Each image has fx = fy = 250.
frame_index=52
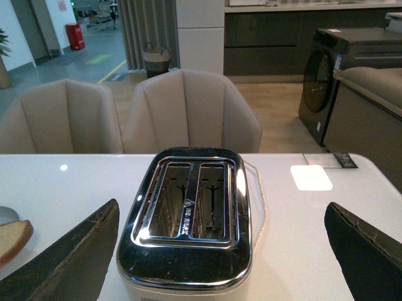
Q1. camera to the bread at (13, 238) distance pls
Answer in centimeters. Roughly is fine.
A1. 41 centimetres

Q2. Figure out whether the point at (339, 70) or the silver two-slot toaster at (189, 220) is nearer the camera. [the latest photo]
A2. the silver two-slot toaster at (189, 220)

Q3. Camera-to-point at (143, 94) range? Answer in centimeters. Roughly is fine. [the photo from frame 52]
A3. 86 centimetres

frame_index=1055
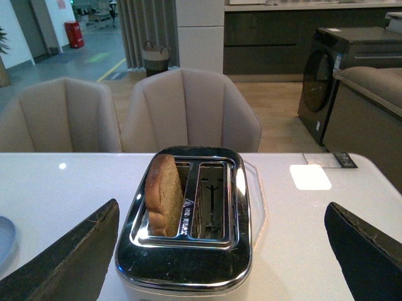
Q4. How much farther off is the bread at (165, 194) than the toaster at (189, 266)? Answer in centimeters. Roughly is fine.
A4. 6 centimetres

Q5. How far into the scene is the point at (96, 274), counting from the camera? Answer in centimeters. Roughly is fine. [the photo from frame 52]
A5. 8 centimetres

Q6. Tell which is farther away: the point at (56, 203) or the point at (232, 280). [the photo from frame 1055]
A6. the point at (56, 203)

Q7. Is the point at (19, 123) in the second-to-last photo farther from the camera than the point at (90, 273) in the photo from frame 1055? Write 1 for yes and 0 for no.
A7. 1

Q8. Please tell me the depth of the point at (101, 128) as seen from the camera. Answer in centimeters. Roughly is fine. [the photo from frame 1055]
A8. 83 centimetres

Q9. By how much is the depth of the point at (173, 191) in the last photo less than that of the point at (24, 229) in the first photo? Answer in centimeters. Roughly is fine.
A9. 8 centimetres

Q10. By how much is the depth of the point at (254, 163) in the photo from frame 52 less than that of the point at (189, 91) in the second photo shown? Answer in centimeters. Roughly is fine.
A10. 21 centimetres

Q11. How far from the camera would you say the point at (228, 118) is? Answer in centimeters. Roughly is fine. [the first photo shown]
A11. 92 centimetres

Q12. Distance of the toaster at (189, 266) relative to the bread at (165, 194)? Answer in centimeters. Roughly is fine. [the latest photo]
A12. 9 centimetres

